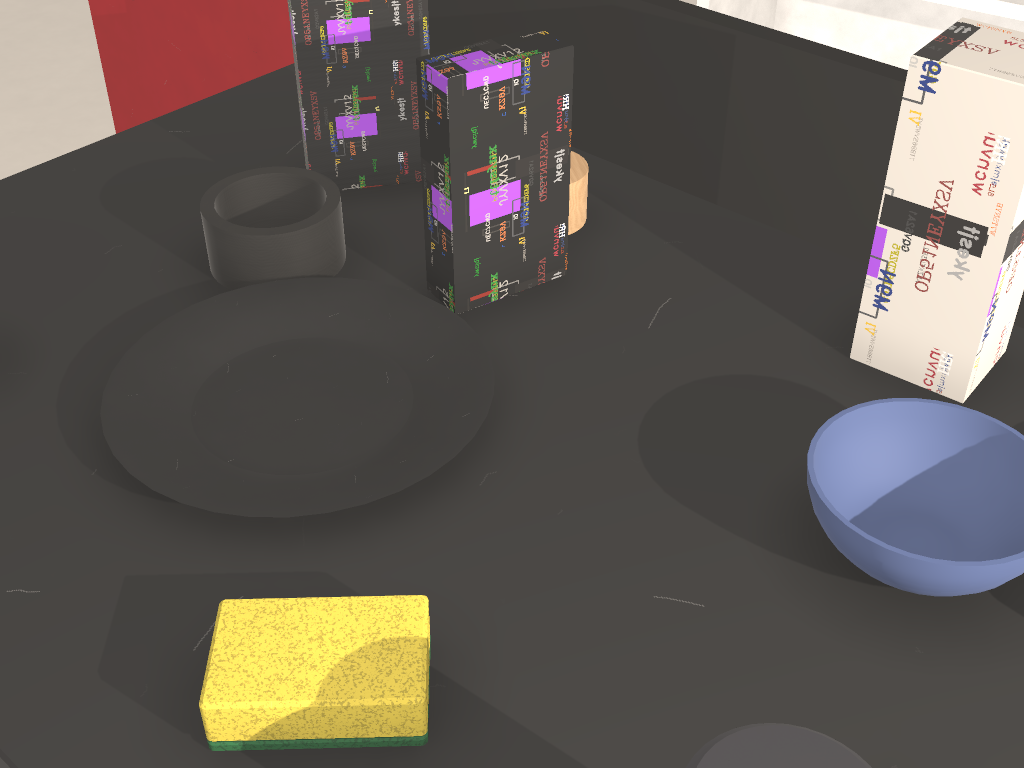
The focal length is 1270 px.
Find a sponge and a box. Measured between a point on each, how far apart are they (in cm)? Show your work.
Sponge: pixel (318, 673), depth ≈ 56.5 cm
Box: pixel (950, 216), depth ≈ 71.3 cm
Offset across the image ≈ 40.0 cm
Depth offset = 71.3 - 56.5 = 14.8 cm
Straight-line distance = √(offset across the image² + depth offset²) = √(40.0² + 14.8²) = 42.7 cm
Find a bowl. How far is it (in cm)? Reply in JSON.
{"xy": [921, 494], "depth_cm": 69.5}
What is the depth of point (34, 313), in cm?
84.5
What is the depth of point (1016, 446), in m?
0.668
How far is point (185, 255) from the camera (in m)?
0.903
